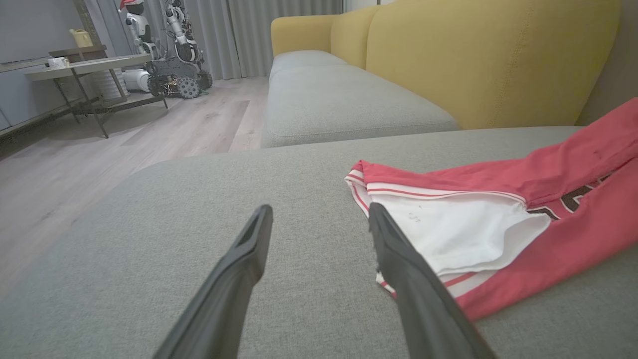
quick q: the pale wooden floor at (100, 150) under 800mm from the cam?
[A] Yes [B] No
[B] No
Which is nearer to the camera, would you say: the small side table at (86, 65) or the yellow backrest at (473, 60)?
[A] the small side table [B] the yellow backrest
[B] the yellow backrest
I'd like the distance from the camera to pixel (286, 264).
[A] 51mm [B] 108mm [C] 228mm
[C] 228mm
What's the distance to pixel (142, 346) from the camera position?
[A] 105mm [B] 177mm
[B] 177mm
